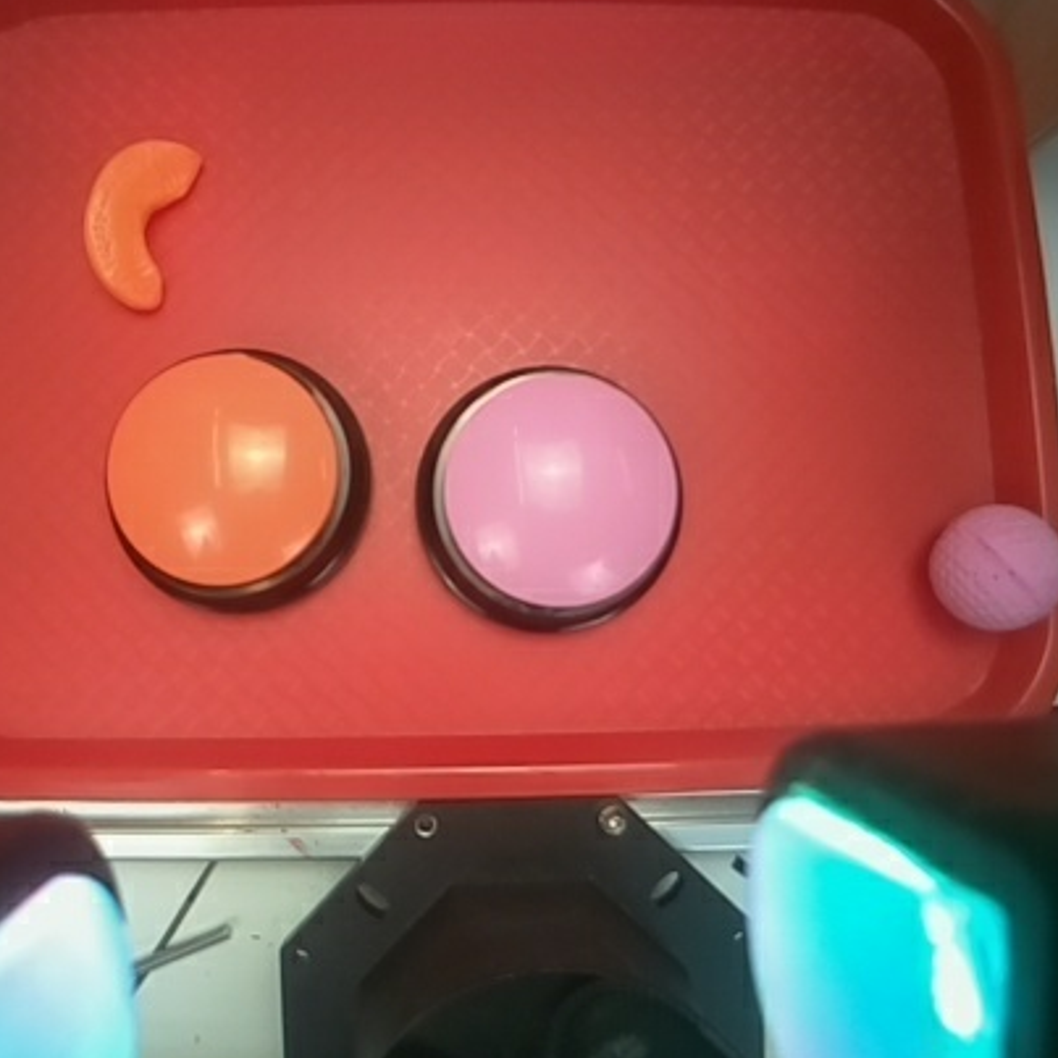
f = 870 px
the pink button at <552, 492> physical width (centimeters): 8.2
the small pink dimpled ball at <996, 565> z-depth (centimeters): 26.4
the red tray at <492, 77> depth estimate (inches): 12.4
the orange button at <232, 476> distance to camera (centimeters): 26.6
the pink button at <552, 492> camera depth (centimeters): 27.1
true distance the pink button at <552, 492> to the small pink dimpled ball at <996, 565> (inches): 5.6
